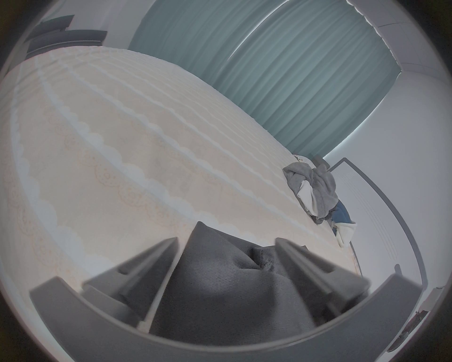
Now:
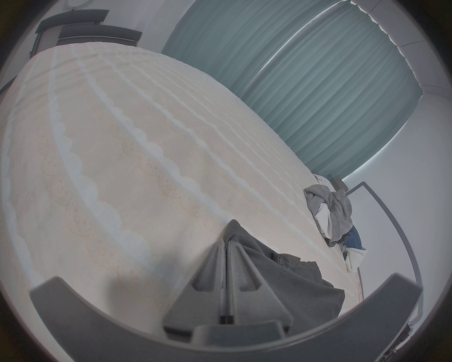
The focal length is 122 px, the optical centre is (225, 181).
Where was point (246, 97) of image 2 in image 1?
[218, 84]
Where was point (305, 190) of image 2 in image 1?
[284, 169]
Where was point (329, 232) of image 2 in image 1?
[314, 209]
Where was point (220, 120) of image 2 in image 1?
[182, 104]
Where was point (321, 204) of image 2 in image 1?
[302, 182]
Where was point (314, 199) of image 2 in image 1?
[294, 177]
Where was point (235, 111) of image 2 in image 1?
[202, 96]
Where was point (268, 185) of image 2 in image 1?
[239, 165]
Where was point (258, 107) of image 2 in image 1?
[231, 93]
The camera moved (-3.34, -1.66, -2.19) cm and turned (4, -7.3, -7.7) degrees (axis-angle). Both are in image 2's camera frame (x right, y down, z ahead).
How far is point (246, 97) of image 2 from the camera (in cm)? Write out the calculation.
Match in image 1: (218, 84)
Lens distortion: too large to triangulate
Depth by eye ≈ 128.9 cm
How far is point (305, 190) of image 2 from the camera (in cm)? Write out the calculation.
Match in image 1: (284, 169)
Lens distortion: too large to triangulate
Depth by eye ≈ 42.4 cm
